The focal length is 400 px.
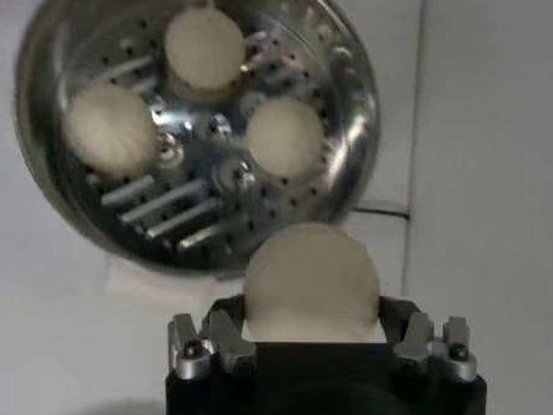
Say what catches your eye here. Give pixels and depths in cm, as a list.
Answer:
- bun (310,283): 21.4 cm

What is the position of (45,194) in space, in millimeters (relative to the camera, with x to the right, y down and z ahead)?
(-165, -10, 293)

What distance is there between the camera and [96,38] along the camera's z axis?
388 mm

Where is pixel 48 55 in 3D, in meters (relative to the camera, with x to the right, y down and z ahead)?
(-0.189, -0.126, 0.339)

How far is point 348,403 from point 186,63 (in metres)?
0.336

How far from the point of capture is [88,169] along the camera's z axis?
1.215 ft

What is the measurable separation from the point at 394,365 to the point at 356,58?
0.955ft

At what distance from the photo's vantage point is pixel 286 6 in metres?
0.398

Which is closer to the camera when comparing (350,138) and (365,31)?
(350,138)

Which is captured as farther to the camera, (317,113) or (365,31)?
(365,31)

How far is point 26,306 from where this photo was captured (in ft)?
1.546

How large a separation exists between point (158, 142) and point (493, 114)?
14.62 inches

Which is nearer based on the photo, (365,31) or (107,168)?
(107,168)

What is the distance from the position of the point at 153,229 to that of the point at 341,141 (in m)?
0.202

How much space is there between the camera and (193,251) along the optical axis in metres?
0.376

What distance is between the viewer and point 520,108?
16.16 inches

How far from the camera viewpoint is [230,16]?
0.418 meters

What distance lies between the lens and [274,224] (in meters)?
0.395
